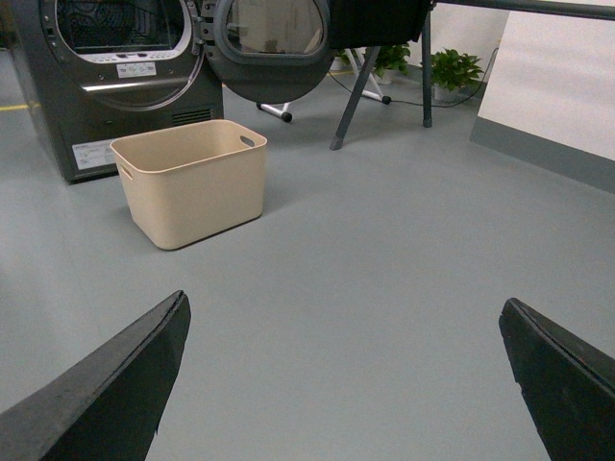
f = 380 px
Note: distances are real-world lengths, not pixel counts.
So how far is point (194, 25) from point (228, 218)?
694mm
Could you estimate how far point (125, 378) is from the camera?
71mm
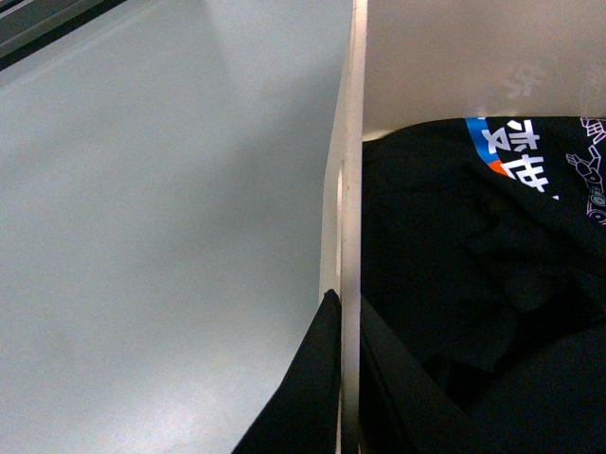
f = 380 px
So how far is point (540, 234) from point (244, 13)?
314mm
Could you estimate how far point (356, 236) is from the camera?
79mm
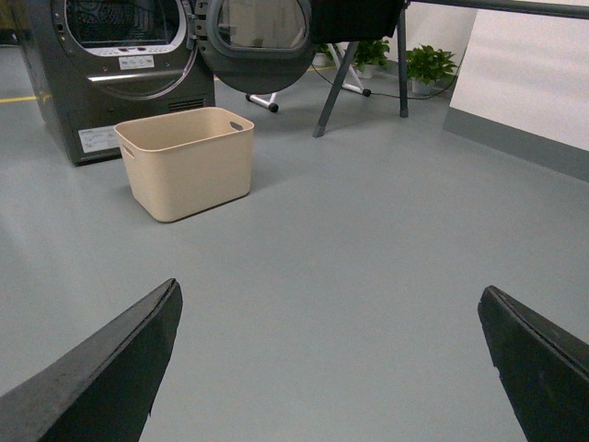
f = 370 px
So how far is point (126, 152) from point (54, 46)?
431mm
Could you estimate how far point (137, 218) is from the camera?
1121mm
